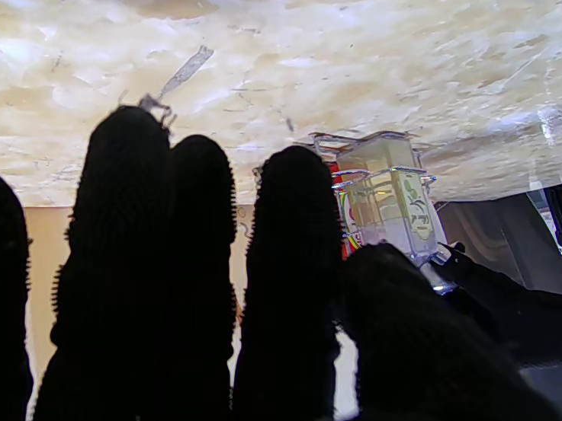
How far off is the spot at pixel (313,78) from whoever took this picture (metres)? 0.235
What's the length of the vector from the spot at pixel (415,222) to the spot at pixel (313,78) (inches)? 6.5
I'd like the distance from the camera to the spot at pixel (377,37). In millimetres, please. 209
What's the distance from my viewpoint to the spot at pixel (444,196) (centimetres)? 82.5
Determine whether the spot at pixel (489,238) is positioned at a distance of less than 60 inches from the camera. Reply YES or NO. YES.
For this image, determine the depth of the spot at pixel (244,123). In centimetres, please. 27.9
